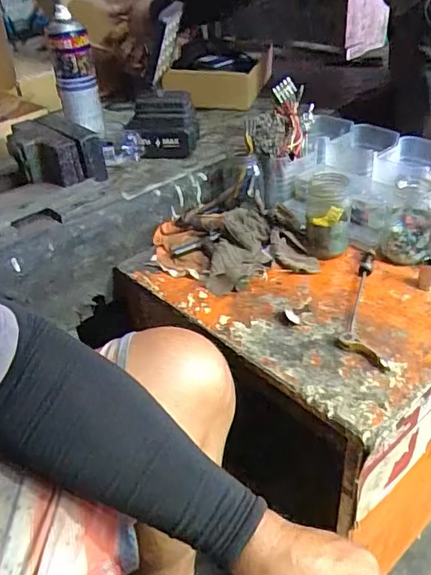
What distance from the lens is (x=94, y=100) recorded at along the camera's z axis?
86.7cm

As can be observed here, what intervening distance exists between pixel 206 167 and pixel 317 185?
0.218m

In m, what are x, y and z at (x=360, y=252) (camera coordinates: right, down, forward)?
(0.203, -0.049, 0.728)

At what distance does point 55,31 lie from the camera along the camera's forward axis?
2.688 feet

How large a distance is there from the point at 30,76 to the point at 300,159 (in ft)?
2.011

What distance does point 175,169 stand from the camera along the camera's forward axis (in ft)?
2.747

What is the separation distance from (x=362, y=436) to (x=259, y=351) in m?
0.150

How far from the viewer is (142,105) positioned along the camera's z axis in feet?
2.718

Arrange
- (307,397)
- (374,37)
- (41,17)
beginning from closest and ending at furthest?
(307,397) → (41,17) → (374,37)

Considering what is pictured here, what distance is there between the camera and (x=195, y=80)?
100.4cm

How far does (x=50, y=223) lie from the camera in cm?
71.3

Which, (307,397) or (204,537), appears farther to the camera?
(307,397)

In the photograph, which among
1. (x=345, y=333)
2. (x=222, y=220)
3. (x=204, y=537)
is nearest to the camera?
(x=204, y=537)

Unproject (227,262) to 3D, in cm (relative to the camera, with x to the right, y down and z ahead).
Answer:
(1.7, -3.4, 70.6)

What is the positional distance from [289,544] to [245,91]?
85.9cm

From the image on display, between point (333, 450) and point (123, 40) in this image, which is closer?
point (333, 450)

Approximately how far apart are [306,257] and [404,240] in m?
0.132

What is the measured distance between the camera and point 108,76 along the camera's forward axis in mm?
1140

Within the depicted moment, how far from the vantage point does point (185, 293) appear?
0.698 m

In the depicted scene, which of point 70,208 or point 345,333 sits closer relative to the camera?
point 345,333

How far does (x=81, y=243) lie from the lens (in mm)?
730

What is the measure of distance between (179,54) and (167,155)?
1.471ft

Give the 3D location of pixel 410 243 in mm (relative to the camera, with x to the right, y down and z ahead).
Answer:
(261, -59, 693)
